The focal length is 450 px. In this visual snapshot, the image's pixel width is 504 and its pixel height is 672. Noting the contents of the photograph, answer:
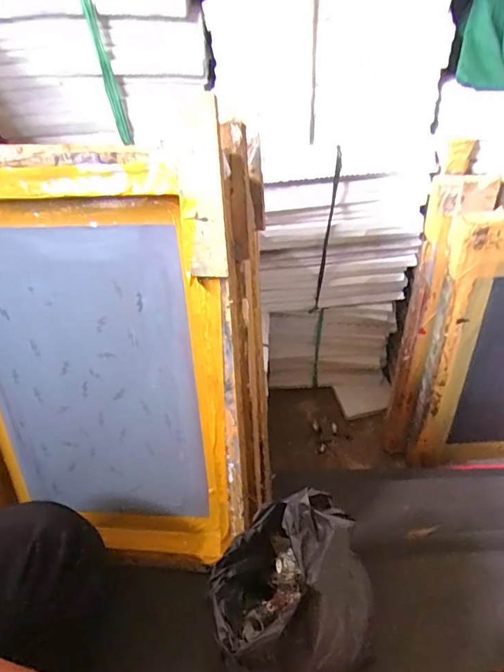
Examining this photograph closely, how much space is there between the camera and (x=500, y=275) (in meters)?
0.563

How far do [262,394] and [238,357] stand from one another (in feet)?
0.371

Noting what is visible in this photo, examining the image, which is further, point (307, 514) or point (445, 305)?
point (445, 305)

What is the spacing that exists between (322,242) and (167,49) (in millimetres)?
309

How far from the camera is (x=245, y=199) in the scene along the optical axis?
1.465 feet

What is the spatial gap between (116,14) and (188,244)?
1.259ft

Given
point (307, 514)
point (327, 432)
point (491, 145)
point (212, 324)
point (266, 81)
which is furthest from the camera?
point (327, 432)

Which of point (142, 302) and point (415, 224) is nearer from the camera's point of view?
point (142, 302)

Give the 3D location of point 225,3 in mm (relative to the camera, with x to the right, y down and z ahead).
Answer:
(-24, -365, 613)

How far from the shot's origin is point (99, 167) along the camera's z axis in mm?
430

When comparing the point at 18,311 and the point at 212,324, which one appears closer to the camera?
the point at 212,324

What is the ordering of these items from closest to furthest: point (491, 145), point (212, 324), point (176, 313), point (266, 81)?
1. point (212, 324)
2. point (176, 313)
3. point (491, 145)
4. point (266, 81)

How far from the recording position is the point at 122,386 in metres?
0.515

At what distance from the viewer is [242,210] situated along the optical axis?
44.8 cm

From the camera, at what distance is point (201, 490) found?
0.534 metres

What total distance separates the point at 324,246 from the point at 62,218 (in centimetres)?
39.8

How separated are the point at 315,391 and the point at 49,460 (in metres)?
0.529

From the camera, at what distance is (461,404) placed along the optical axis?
0.688m

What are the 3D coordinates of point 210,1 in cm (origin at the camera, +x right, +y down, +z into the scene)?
(-4.1, -36.7, 61.4)

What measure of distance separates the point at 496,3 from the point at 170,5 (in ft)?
1.224

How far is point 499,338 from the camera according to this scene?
621mm

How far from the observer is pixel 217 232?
0.408 meters

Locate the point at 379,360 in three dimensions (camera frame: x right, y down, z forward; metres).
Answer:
(0.251, 0.059, 0.871)
